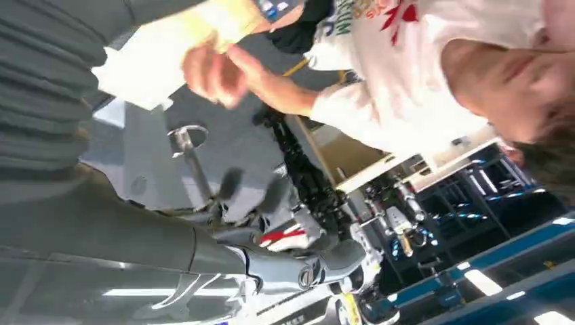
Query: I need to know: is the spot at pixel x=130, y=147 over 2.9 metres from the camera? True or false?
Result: False.
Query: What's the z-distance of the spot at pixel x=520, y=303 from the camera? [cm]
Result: Approximately 310.6 centimetres.
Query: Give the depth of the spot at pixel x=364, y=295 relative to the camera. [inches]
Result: Approximately 71.8 inches.
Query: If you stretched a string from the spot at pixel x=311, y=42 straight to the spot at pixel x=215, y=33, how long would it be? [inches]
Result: Approximately 16.6 inches.
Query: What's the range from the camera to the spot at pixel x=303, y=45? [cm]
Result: Approximately 86.8 centimetres.
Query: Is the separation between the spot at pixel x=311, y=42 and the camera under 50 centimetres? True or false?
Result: False.
